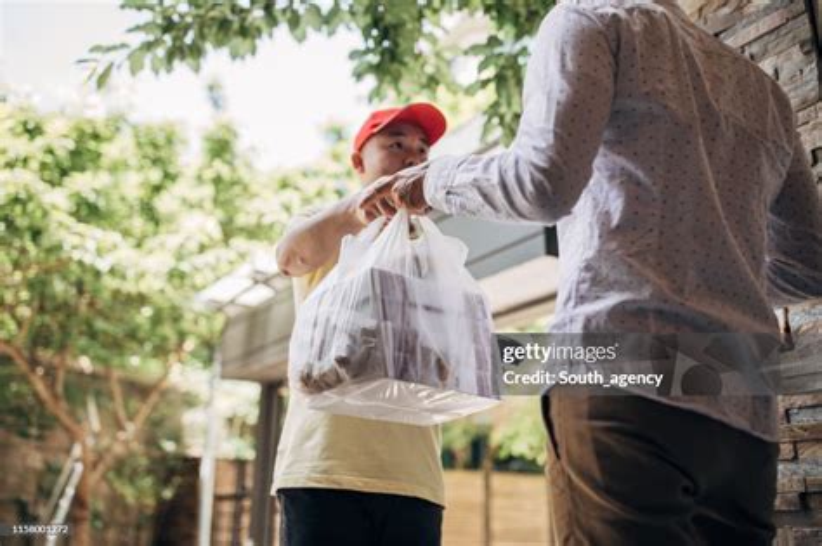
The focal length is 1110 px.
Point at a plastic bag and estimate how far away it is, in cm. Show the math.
Location: (396, 330)
Edges: (368, 416), (430, 221)
Size in pixels = sqrt((430 - 368)^2 + (416 - 221)^2) = 205 px
Real size ≈ 40.2 cm
Distance from the camera = focal length * real size / size in pixels = 1110 * 40.2 / 205 = 217.7 cm
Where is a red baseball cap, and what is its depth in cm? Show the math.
Location: (406, 115)
Edges: (359, 129), (444, 117)
Size in pixels = sqrt((444 - 359)^2 + (129 - 117)^2) = 86 px
Real size ≈ 20.7 cm
Distance from the camera = focal length * real size / size in pixels = 1110 * 20.7 / 86 = 267.2 cm
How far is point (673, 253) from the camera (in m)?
1.783
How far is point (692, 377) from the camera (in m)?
1.755
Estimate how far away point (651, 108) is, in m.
1.840
